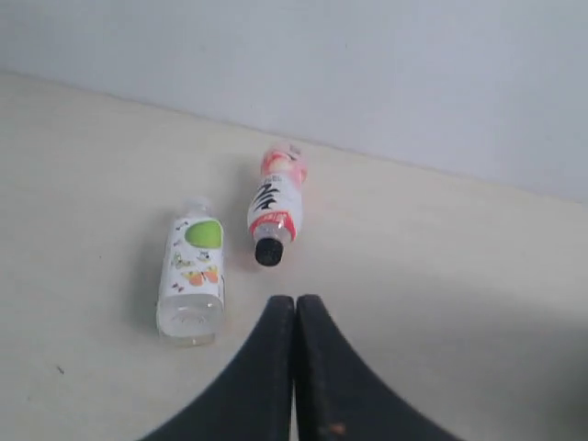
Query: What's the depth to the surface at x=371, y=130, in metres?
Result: Approx. 0.702 m
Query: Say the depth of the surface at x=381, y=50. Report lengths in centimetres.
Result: Approx. 62.0 cm
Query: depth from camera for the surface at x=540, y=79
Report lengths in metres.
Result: Approx. 0.570 m
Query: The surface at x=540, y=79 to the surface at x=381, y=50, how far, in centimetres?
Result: Approx. 20.1 cm
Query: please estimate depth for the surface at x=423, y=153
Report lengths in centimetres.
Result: Approx. 69.5 cm
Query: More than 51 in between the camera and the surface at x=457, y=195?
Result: No
